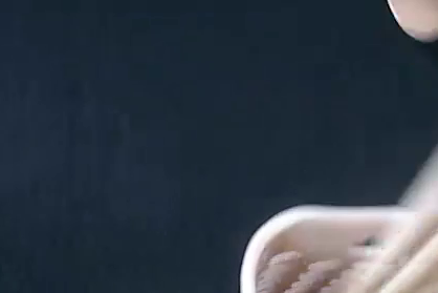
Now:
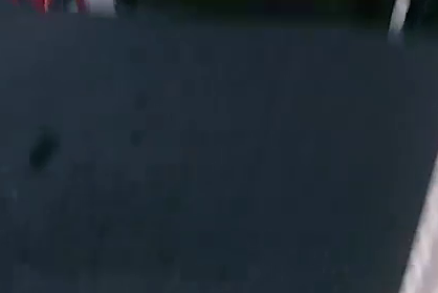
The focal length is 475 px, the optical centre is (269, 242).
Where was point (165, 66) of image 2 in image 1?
out of view
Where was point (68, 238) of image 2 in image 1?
out of view
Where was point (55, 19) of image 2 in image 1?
out of view
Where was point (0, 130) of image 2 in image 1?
out of view
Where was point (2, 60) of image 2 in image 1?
out of view
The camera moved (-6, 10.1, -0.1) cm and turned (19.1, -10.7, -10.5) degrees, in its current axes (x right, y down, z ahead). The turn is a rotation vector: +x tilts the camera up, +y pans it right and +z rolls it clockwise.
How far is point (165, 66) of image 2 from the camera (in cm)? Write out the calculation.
In image 1: out of view, so can't triangulate
Depth ≈ 37.9 cm
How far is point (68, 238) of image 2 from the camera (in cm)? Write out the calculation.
In image 1: out of view, so can't triangulate
Depth ≈ 27.7 cm
